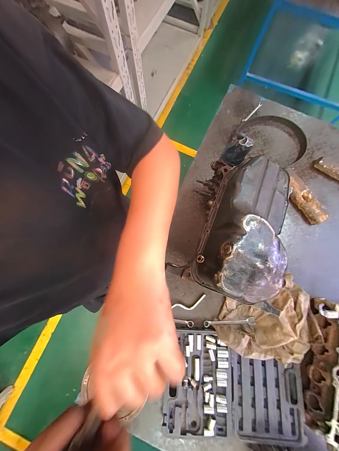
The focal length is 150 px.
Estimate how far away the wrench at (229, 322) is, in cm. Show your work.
Edge pixels: (203, 324), (254, 320)
True size parallel to the image plane ≈ 23.5 cm
Apparent size = √((254 − 203)² + (324 − 320)²) = 51 px
Depth = focal length × true size ÷ apparent size = 150 × 23.5 ÷ 51 = 69.1 cm
